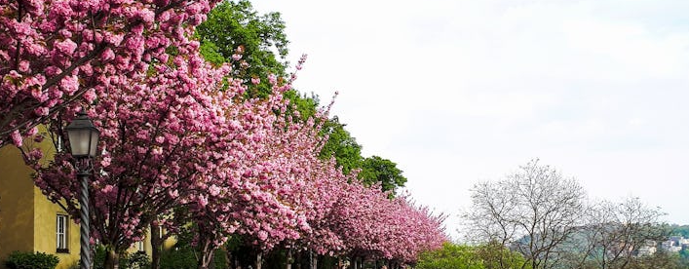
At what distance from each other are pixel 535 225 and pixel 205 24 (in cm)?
1545

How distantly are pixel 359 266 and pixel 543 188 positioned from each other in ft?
96.6

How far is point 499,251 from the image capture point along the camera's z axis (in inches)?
1259

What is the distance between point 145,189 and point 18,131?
485 centimetres

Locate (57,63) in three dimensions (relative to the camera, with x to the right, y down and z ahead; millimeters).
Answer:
(-3173, -782, 9167)

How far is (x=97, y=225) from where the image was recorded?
47.3 feet

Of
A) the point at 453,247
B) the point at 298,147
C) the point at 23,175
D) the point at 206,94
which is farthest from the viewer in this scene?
the point at 453,247

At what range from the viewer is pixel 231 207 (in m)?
17.4

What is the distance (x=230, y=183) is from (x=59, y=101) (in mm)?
6201

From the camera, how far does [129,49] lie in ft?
30.0

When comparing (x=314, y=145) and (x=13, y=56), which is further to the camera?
(x=314, y=145)

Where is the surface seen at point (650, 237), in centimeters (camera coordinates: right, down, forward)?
(1115, 376, 3138)

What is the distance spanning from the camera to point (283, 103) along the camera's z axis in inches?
840

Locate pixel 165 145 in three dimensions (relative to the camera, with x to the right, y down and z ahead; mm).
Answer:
(-3045, 189, 14173)

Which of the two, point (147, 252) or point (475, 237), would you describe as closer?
point (475, 237)

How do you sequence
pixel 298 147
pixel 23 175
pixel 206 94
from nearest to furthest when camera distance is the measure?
pixel 206 94 < pixel 298 147 < pixel 23 175

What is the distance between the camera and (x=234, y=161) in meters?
15.3

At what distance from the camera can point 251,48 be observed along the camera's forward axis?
35.6 m

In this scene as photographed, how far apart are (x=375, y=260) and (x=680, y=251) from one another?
67.3ft

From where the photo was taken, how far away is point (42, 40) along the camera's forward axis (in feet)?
29.1

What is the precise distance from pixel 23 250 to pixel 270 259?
24.4 metres

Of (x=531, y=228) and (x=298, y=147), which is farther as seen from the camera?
(x=531, y=228)

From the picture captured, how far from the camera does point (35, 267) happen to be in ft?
98.7
